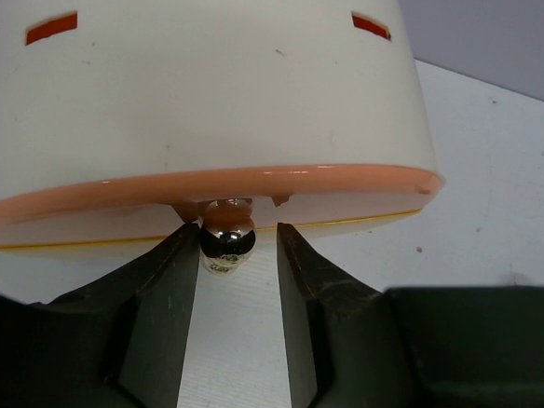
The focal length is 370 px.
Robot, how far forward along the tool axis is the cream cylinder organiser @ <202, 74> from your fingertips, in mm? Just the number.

21

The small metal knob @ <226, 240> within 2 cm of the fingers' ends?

yes

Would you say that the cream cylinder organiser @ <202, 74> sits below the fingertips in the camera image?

no

